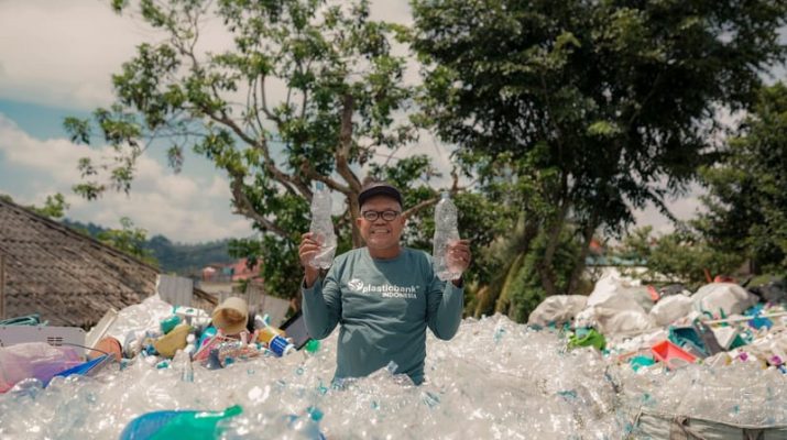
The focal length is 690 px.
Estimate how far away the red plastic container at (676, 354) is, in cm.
517.2
